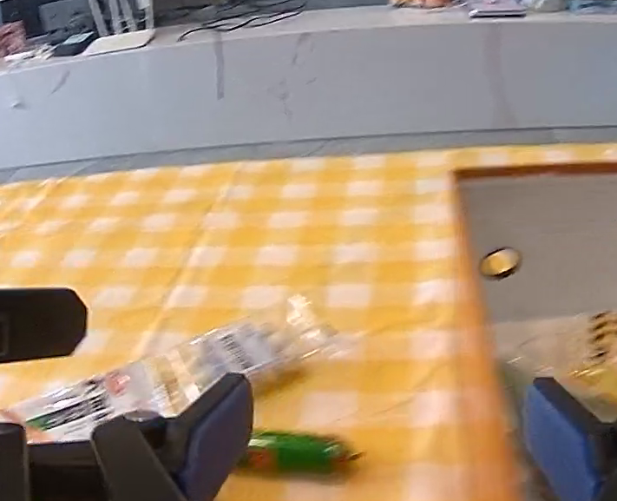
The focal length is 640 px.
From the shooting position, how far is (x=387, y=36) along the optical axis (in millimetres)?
1546

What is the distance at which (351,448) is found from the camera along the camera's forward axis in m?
0.350

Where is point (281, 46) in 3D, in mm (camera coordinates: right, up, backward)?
(-75, 510, -1590)

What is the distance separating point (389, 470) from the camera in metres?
0.333

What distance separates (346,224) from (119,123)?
1364mm

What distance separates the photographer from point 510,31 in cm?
149.3

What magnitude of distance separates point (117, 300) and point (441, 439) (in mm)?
281

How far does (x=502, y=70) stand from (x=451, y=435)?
138.6 cm

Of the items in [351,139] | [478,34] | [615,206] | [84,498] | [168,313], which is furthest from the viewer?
[351,139]

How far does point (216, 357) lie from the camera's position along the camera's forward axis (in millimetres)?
406

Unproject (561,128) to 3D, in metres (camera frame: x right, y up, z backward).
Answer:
(0.656, 0.319, -1.602)

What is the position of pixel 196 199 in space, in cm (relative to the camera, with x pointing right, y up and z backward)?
(-11.0, 4.9, -63.3)

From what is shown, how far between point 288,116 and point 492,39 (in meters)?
0.560

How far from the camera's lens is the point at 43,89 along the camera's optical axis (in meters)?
1.723

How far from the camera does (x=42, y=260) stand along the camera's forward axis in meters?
0.570

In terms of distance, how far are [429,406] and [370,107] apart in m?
1.364

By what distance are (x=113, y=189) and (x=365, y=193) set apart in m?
0.276

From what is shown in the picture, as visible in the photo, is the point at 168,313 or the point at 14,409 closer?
the point at 14,409

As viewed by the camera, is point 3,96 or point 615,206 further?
point 3,96

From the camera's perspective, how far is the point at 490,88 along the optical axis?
5.184 ft

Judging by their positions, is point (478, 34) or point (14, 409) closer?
point (14, 409)

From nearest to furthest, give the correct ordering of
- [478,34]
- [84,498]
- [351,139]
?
[84,498] < [478,34] < [351,139]

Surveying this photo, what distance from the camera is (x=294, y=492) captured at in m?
0.330
